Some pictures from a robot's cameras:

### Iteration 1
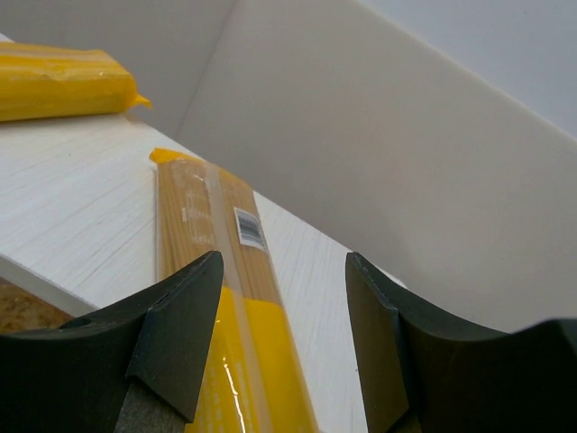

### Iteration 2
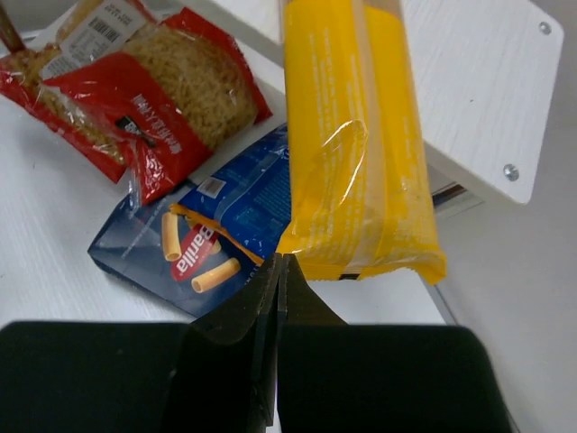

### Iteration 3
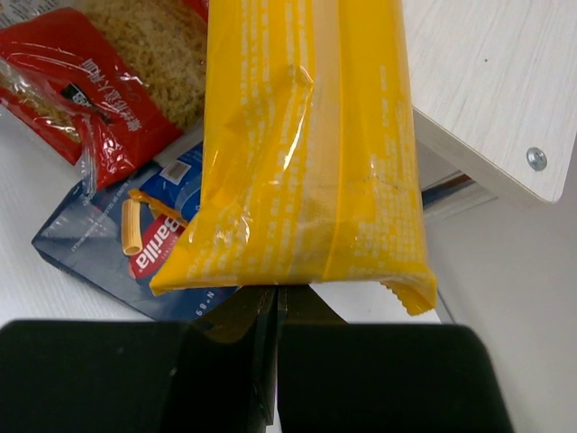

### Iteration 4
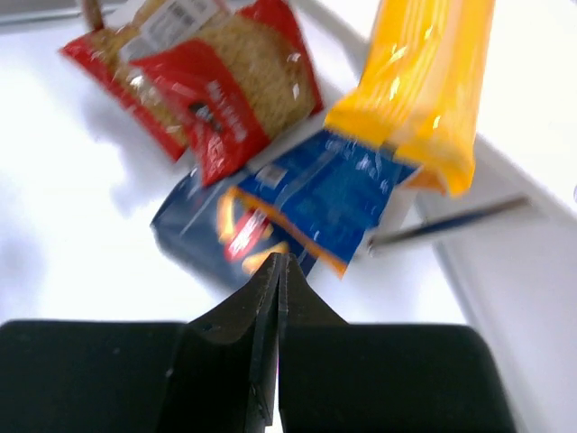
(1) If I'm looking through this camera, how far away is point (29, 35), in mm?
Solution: 492 mm
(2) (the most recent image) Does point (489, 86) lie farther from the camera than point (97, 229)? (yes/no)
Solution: No
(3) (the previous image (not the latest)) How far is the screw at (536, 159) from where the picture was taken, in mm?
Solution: 169 mm
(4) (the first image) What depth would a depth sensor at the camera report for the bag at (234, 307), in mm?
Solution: 177 mm
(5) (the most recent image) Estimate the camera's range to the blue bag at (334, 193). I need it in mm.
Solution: 402 mm
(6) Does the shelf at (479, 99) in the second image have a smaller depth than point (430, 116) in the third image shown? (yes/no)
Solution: No
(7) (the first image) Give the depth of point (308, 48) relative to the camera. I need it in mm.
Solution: 447 mm
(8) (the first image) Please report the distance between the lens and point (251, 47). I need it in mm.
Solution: 504 mm
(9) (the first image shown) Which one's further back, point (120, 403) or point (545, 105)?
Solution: Point (545, 105)
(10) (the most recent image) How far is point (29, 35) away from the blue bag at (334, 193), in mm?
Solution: 485 mm
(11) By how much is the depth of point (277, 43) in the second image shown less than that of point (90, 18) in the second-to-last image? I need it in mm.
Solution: 125 mm
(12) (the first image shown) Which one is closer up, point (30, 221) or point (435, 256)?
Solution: Point (30, 221)
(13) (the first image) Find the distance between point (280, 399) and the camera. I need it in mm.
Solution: 156 mm
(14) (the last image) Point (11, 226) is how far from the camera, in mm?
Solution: 436 mm
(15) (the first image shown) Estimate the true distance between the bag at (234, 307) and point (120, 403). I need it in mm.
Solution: 111 mm
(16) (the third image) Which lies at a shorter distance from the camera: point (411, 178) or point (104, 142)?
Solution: Point (411, 178)
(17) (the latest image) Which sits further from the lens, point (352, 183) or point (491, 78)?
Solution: Point (352, 183)
